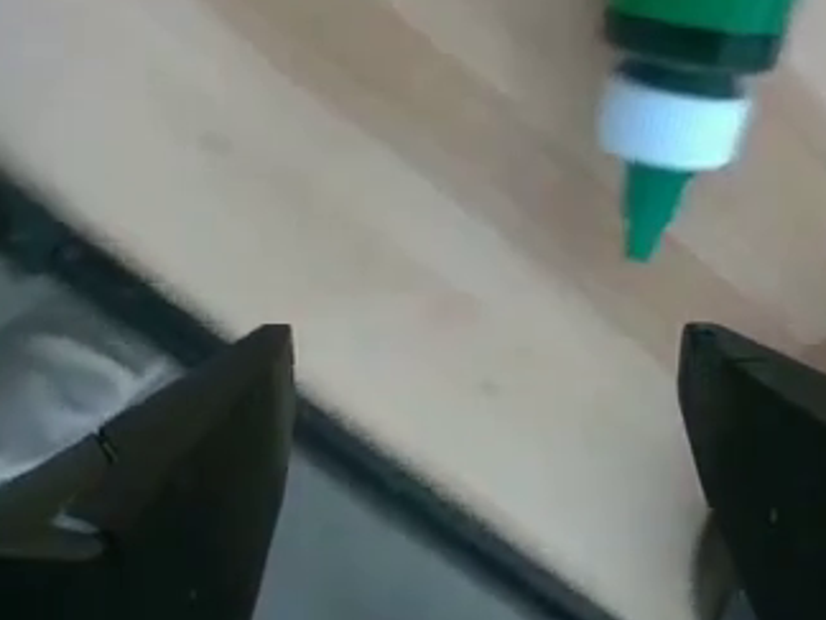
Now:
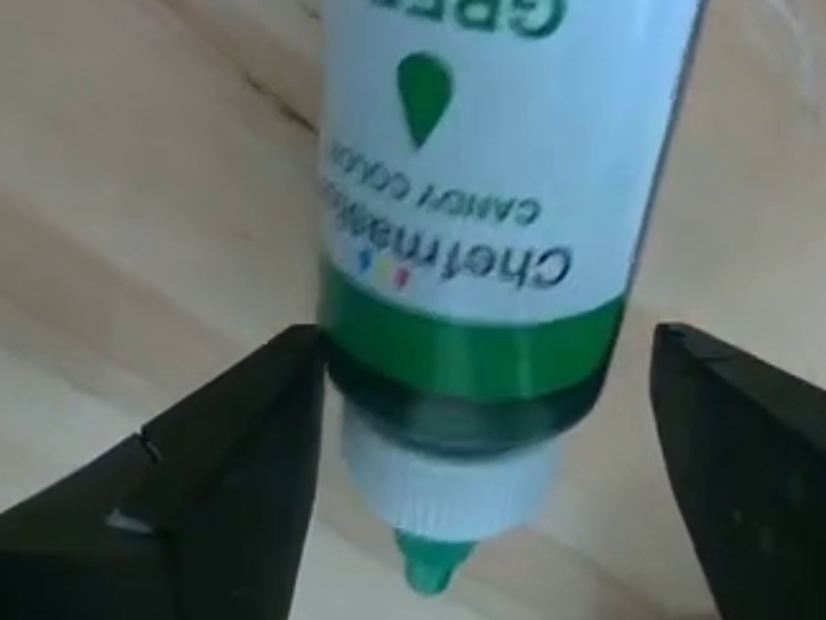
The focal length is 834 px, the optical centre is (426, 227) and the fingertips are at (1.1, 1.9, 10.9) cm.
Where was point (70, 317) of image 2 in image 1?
[379, 79]
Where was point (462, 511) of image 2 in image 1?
[687, 138]
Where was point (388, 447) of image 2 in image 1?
[638, 90]
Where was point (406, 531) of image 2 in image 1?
[640, 161]
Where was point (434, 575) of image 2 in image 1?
[649, 232]
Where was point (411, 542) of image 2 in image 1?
[642, 176]
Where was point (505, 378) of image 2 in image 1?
[737, 16]
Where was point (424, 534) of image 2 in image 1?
[655, 160]
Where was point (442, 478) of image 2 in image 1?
[676, 108]
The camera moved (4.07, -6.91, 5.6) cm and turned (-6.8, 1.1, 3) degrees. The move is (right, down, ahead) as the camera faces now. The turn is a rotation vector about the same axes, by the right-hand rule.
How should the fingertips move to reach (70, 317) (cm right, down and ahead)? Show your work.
In image 1: (379, 79)
Lens distortion: small
Without the rotation = (379, 79) rotated by (6.8, -1.1, -3) degrees = (351, -23)
Disparity in y = -23 - 317 = -340 px
Pixels from centre = -23 - 227 = -250 px
Depth = (focal length * move down - pixels from centre * move ahead) / disparity = (834 * (-6.91) - (-250) * 5.6) / (-340) = (-5762.94 - (-1400)) / (-340) = -4362.94 / (-340) = 12.8 cm
Right of the camera = (x - centre x) * depth / focal length = (70 - 426) * 12.8 / 834 = -5.5 cm
Down from the camera = (y - centre y) * depth / focal length = (317 - 227) * 12.8 / 834 = 1.4 cm
From the fingertips = (right, down, depth) - fingertips = (-5.5, 1.4, 12.8) - (1.1, 1.9, 10.9) = (-6.6, -0.5, 1.9) cm
Between the fingers? no
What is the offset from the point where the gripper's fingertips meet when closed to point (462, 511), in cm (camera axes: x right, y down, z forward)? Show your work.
In image 1: (687, 138)
Lens distortion: small
Without the rotation = (687, 138) rotated by (6.8, -1.1, -3) degrees = (667, 24)
Disparity in y = 24 - 511 = -487 px
Pixels from centre = 24 - 227 = -203 px
Depth = (focal length * move down - pixels from centre * move ahead) / disparity = (834 * (-6.91) - (-203) * 5.6) / (-487) = (-5762.94 - (-1136.8)) / (-487) = -4626.14 / (-487) = 9.5 cm
Right of the camera = (x - centre x) * depth / focal length = (462 - 426) * 9.5 / 834 = 0.4 cm
Down from the camera = (y - centre y) * depth / focal length = (511 - 227) * 9.5 / 834 = 3.2 cm
From the fingertips = (right, down, depth) - fingertips = (0.4, 3.2, 9.5) - (1.1, 1.9, 10.9) = (-0.7, 1.3, -1.4) cm
Between the fingers? yes
